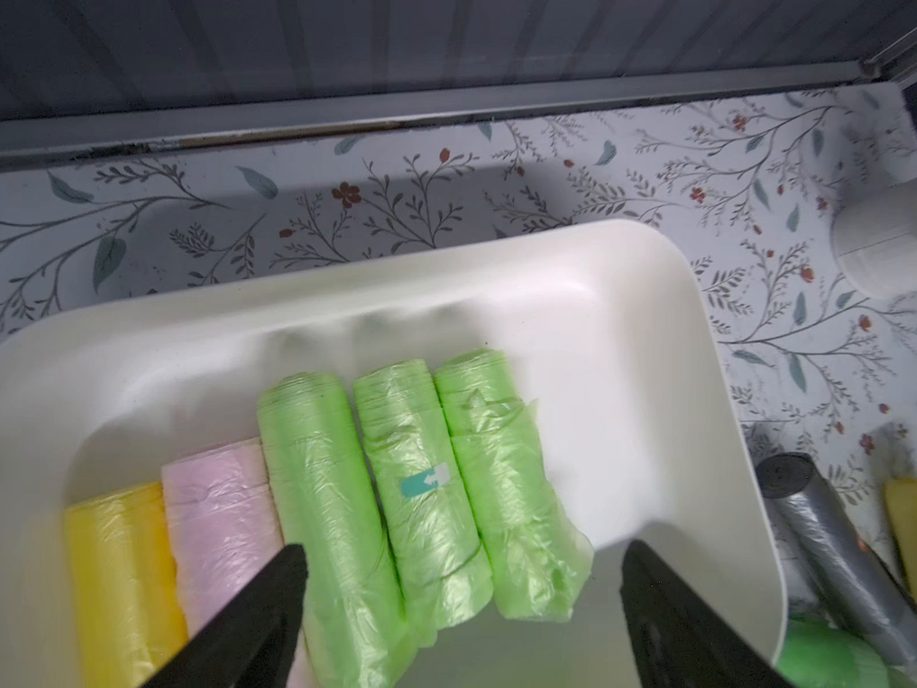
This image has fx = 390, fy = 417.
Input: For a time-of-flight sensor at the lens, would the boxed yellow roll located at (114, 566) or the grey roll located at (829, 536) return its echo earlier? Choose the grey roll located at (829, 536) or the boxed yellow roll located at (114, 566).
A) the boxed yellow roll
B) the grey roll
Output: A
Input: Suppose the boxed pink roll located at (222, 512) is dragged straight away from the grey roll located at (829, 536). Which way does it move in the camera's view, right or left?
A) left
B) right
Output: A
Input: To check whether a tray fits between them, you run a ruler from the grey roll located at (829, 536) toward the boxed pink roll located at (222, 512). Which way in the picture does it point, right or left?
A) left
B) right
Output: A
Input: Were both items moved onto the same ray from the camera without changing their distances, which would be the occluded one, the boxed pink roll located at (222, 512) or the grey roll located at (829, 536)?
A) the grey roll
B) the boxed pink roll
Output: A
